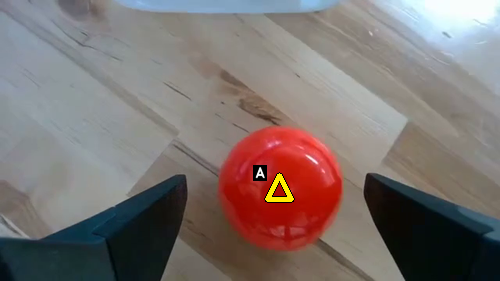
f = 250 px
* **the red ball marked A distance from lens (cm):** 9.6
